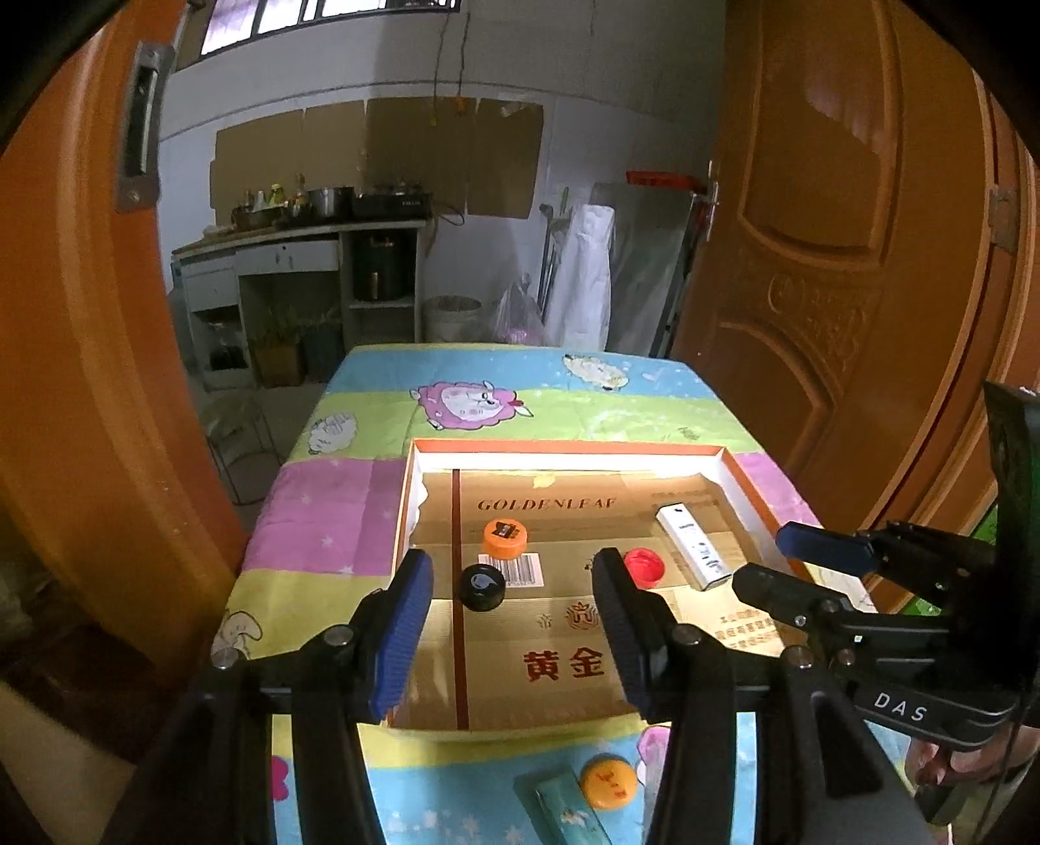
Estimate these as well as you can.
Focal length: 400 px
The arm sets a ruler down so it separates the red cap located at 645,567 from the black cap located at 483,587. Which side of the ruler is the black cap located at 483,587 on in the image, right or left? Left.
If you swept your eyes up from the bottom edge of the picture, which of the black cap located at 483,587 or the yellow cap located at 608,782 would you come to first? The yellow cap.
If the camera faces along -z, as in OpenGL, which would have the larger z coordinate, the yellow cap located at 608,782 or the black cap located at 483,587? The yellow cap.
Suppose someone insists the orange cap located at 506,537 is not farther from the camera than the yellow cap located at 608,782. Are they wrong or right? Wrong.
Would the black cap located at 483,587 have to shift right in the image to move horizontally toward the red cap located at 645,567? Yes.
